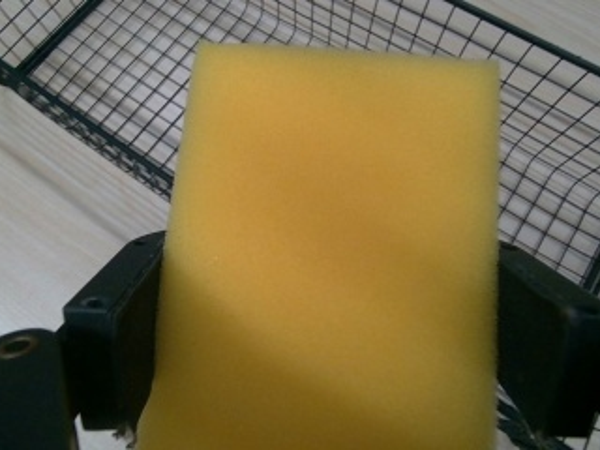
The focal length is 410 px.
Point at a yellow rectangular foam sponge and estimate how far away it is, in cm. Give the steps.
Position in the image: (330, 244)
Edge pixels: (166, 246), (498, 251)
Size in the image = √((498 - 166)² + (251 - 246)²) = 332 px
Physical size ≈ 6.7 cm
Depth = focal length × physical size / size in the image = 410 × 6.7 / 332 = 8.3 cm
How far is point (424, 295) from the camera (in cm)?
8.0
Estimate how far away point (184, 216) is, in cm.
8.4
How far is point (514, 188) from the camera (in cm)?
23.4
